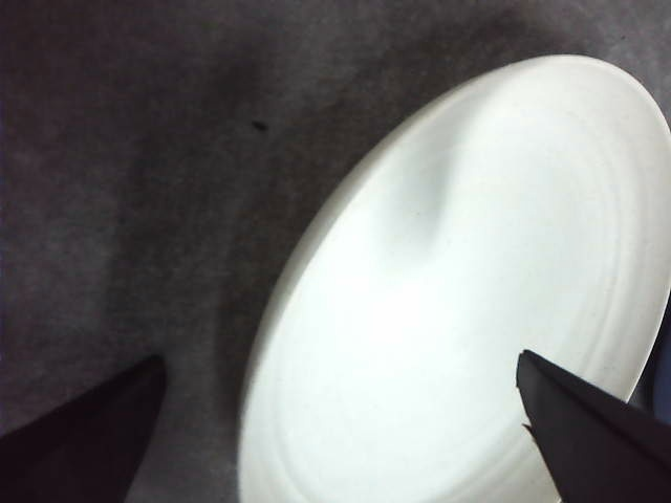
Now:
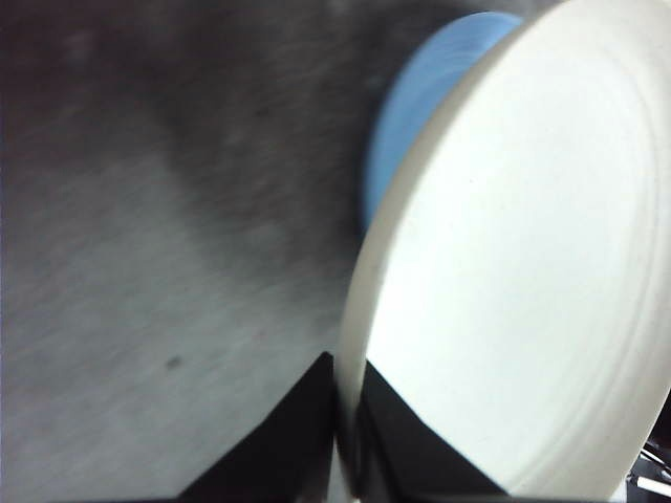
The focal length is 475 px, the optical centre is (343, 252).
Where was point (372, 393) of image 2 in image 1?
on the gripper
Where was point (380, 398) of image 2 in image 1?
on the gripper
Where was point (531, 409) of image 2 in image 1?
out of view
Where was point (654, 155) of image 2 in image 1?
out of view
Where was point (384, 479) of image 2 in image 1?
on the gripper
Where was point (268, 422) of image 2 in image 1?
on the gripper
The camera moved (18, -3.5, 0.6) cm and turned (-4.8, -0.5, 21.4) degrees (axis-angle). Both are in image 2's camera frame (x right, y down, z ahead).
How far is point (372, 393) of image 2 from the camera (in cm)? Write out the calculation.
Match in image 1: it moves with the camera, so can't triangulate
Depth ≈ 9.8 cm
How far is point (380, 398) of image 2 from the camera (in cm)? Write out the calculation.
Match in image 1: it moves with the camera, so can't triangulate
Depth ≈ 9.6 cm
